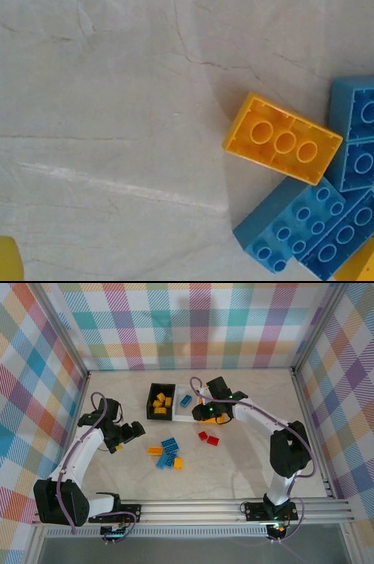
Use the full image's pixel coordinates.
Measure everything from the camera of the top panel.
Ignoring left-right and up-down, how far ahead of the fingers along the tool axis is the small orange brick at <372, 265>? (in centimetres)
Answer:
11.7cm
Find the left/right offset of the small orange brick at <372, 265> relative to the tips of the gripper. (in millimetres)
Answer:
Right: 96mm
